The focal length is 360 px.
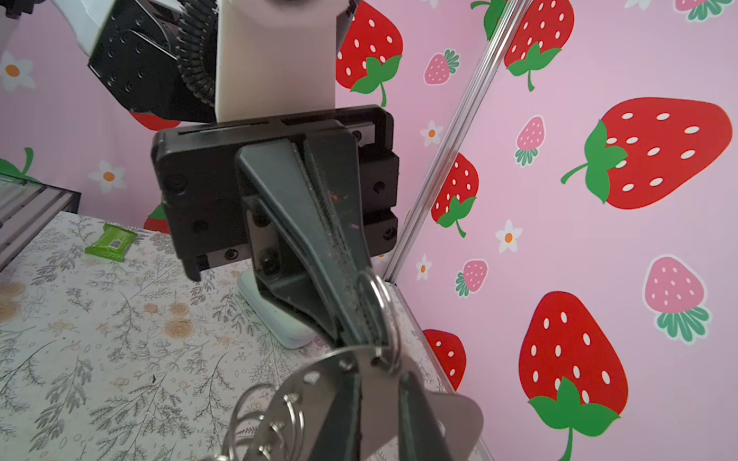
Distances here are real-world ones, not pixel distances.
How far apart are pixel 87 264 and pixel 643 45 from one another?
944 mm

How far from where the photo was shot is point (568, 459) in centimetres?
52.6

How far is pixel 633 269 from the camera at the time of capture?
493 mm

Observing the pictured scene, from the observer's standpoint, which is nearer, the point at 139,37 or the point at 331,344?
the point at 331,344

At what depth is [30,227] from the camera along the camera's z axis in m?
0.594

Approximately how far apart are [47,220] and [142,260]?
0.548 ft

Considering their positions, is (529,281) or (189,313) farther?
(529,281)

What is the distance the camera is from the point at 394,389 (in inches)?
3.89

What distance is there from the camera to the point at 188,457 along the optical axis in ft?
1.382

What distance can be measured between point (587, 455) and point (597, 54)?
0.599m

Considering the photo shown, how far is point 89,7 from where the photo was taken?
219mm

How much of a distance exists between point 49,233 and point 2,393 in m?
0.297

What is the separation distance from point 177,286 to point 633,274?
2.322 ft

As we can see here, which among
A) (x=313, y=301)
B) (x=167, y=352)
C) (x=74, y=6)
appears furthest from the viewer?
(x=167, y=352)

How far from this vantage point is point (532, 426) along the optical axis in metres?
0.580

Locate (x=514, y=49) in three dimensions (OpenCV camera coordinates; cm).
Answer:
(33.9, -39.5, 78.1)

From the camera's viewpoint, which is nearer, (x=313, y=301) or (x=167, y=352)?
(x=313, y=301)

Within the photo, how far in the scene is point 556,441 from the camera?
1.790 ft

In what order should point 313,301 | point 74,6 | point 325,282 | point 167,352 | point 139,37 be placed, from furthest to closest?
1. point 167,352
2. point 74,6
3. point 139,37
4. point 313,301
5. point 325,282

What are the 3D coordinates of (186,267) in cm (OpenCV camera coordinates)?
(-7.9, 1.4, 15.9)

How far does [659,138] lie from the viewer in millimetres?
490

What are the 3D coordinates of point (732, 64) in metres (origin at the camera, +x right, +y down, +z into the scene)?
(0.473, -0.202, 0.428)

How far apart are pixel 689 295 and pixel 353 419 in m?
0.533
